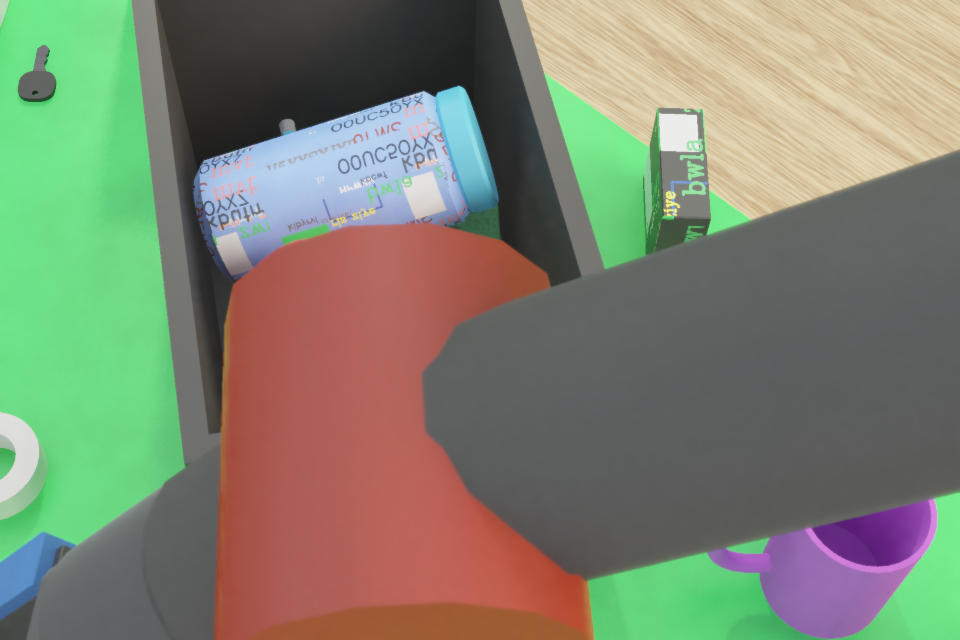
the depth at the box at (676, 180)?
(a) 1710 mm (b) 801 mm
(b) 801 mm

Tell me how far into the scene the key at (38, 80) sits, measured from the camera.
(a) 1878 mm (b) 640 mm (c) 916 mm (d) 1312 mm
(c) 916 mm

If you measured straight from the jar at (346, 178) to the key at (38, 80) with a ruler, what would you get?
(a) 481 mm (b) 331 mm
(b) 331 mm

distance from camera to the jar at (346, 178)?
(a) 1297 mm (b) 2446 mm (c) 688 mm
(c) 688 mm

